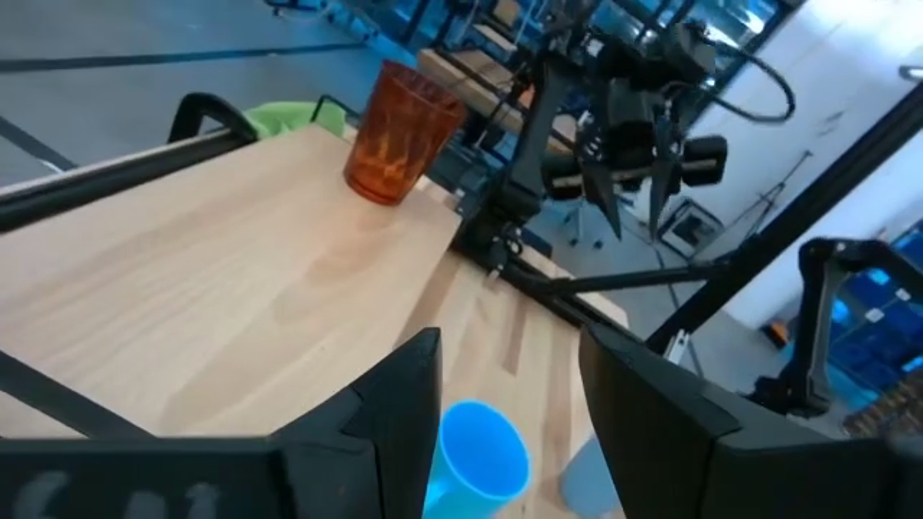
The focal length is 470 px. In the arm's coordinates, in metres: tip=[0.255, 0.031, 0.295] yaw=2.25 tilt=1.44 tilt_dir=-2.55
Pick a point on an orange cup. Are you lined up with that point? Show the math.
Orange cup: pixel (397, 133)
Where the gripper would land if lowered straight down: below the image
Offset right in the image: about -0.046 m
Offset up in the image: about 0.334 m
Image right, in the arm's axes = (cos(yaw), sin(yaw)) = (cos(2.25), sin(2.25)) = (-0.628, 0.778)
Image up, in the arm's axes = (-sin(yaw), cos(yaw)) = (-0.778, -0.628)
Move = offset right * image right + offset up * image up = -0.046 * (-0.628, 0.778) + 0.334 * (-0.778, -0.628) = (-0.231, -0.246) m
Target = tip + move = (0.255, 0.031) + (-0.231, -0.246) = (0.024, -0.215) m
Length of the move = sqrt((-0.231)^2 + (-0.246)^2) = 0.337 m
Lined up (within 0.02 m)? 0.337 >= 0.02, so no
